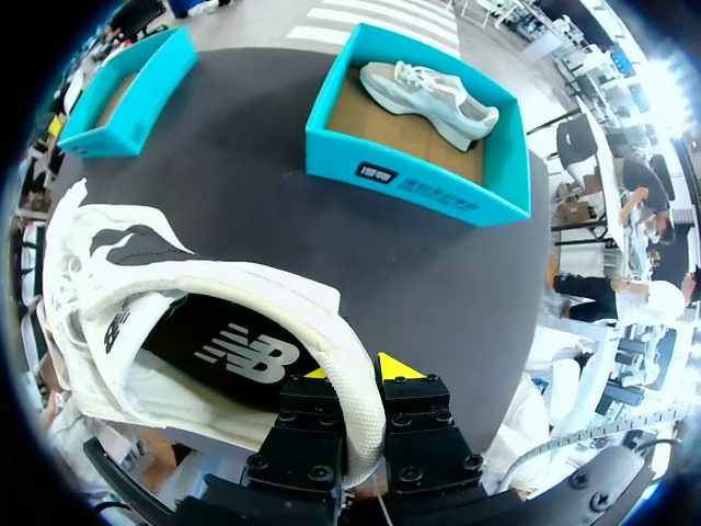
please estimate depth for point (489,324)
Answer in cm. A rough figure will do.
47 centimeters
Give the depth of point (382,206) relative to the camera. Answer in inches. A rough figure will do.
16 inches
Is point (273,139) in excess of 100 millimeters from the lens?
Yes
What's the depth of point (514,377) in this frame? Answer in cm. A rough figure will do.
51 centimeters
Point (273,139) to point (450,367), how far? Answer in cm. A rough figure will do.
58 centimeters
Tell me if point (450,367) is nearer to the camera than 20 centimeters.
No
